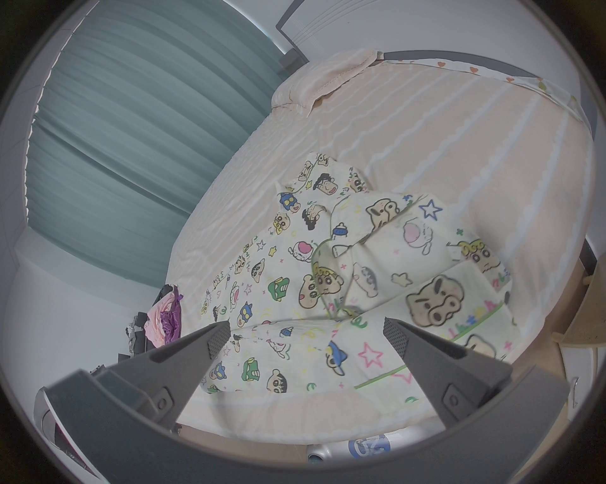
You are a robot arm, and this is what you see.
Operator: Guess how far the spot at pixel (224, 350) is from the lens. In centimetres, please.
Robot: Roughly 29.8 centimetres.
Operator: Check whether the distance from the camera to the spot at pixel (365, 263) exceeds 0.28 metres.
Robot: no
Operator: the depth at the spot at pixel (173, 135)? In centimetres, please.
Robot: About 100.3 centimetres.
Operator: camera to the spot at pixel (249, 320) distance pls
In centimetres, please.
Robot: That's 29.5 centimetres.
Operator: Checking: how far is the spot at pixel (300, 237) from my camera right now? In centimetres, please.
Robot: 29.3 centimetres or so.
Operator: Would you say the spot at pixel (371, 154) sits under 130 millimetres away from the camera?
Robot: no
